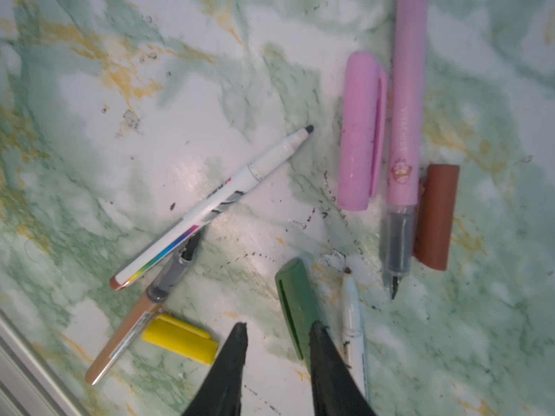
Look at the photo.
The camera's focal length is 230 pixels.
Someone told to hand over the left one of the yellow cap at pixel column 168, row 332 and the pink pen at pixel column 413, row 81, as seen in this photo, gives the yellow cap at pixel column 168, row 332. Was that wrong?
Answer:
no
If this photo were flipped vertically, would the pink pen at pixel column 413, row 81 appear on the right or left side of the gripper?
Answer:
right
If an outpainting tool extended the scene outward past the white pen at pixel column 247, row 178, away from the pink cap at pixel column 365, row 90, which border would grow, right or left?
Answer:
left
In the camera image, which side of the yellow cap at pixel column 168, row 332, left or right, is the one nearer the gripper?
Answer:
right
